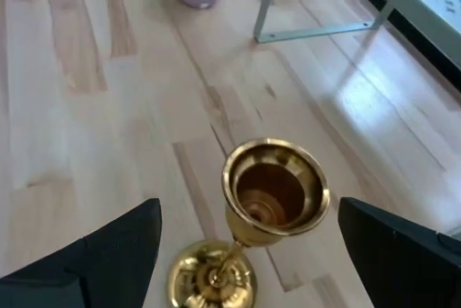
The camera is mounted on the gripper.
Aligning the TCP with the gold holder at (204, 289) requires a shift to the left.
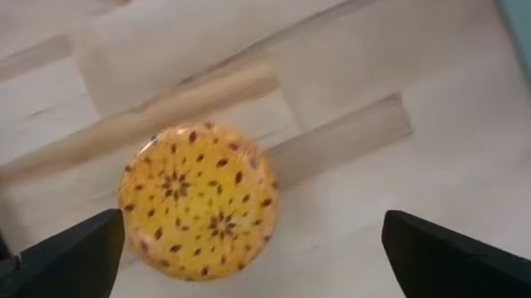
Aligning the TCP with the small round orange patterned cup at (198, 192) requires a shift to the left.
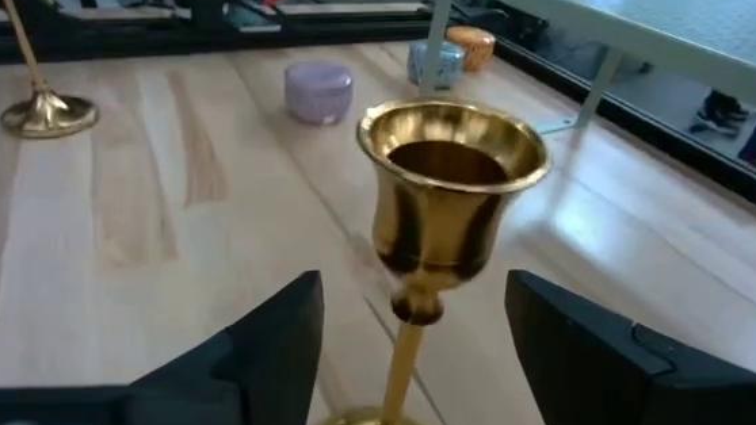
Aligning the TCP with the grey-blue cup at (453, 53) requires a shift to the right.
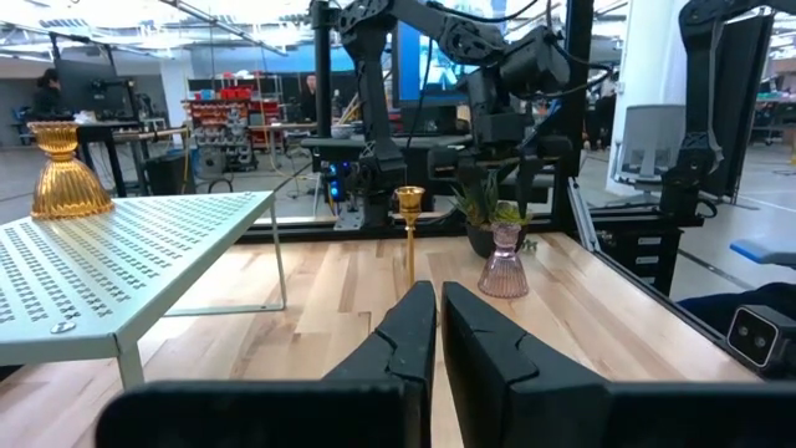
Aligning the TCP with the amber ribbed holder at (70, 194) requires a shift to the left.
